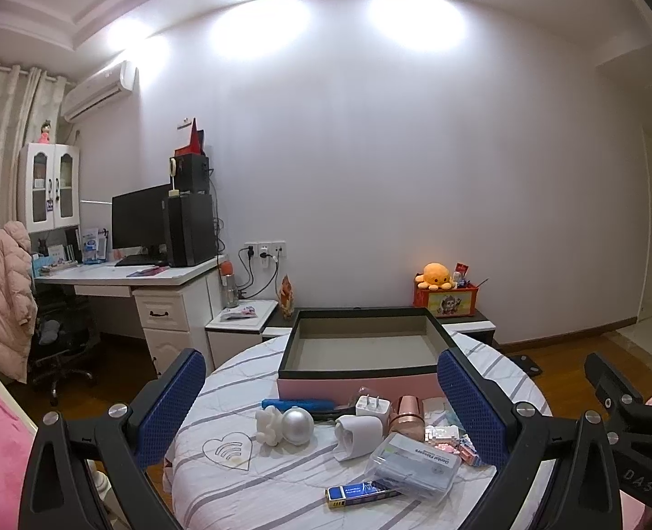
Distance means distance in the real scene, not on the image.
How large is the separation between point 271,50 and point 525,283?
2186 millimetres

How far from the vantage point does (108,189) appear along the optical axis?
156.7cm

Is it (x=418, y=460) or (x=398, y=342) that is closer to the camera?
(x=418, y=460)

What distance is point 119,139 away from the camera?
1.489m

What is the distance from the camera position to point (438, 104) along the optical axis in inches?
52.90

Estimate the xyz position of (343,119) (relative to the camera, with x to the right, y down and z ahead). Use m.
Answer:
(0.098, -0.801, 1.402)

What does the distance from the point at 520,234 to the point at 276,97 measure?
1.691 metres

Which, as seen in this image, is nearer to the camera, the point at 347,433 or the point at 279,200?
the point at 347,433

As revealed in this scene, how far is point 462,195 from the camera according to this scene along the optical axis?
56.64 inches

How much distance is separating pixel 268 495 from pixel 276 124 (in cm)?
160.8

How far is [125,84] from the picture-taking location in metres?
1.315

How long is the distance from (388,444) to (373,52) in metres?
1.815

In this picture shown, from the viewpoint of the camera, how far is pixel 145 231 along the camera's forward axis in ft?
4.703

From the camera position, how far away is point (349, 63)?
1327 mm

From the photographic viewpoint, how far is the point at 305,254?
155.9 centimetres

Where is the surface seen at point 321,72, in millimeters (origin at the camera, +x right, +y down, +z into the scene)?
(-18, -1115, 1348)

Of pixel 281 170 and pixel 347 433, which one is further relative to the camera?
pixel 281 170

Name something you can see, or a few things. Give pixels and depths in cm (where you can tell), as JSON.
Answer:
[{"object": "white figurine", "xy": [270, 425], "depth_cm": 28.0}, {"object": "white charger plug", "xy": [372, 406], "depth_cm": 30.0}, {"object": "round table", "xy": [244, 507]}]
